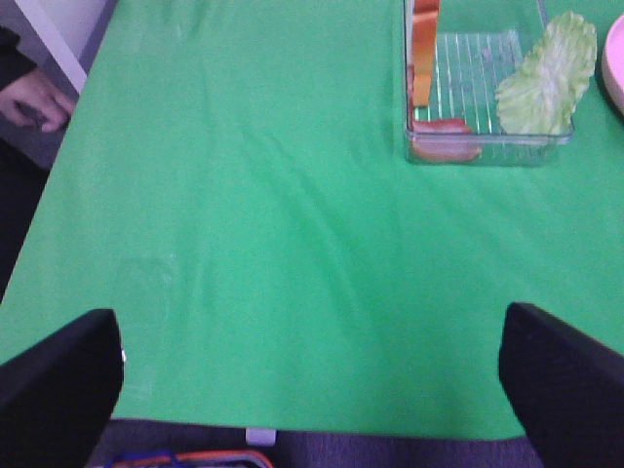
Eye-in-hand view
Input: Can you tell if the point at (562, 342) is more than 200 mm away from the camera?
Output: No
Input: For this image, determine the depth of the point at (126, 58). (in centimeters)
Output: 52.6
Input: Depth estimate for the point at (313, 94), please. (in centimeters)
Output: 48.6
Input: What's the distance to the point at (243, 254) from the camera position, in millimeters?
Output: 402
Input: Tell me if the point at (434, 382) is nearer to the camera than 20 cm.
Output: No
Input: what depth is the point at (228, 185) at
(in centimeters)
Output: 43.7
